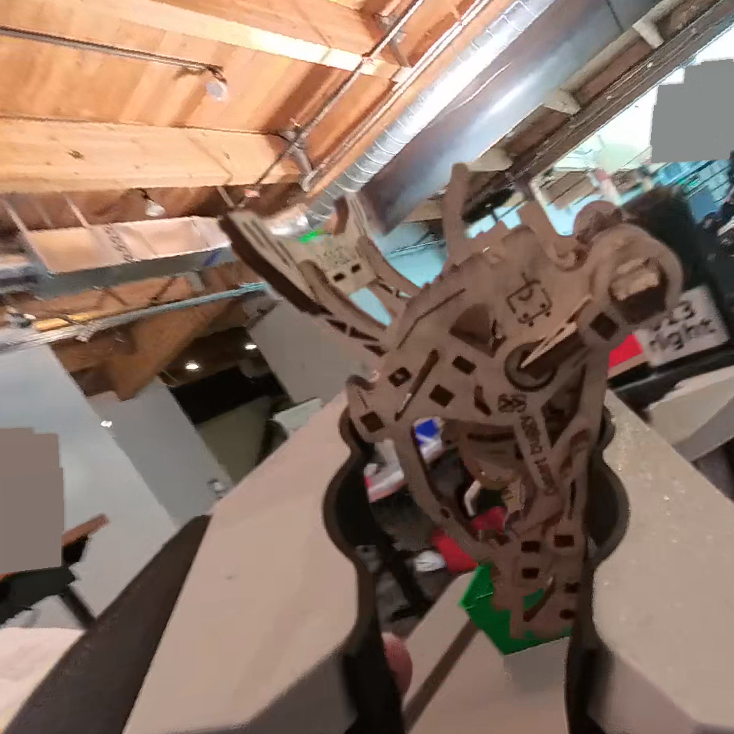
the spot at (447, 157) depth (from camera) (m) = 4.8
the spot at (84, 681) → the spot at (23, 23) length (m) = 3.9
more distant of the spot at (110, 559) / the spot at (23, 23) = spot at (110, 559)
more remote of the spot at (84, 681) and the spot at (102, 471) = spot at (102, 471)
depth reading for the spot at (603, 465) (m) = 0.1
range to the spot at (415, 160) (m) = 5.0
the spot at (102, 471) to the spot at (603, 465) straight line (m) = 5.4
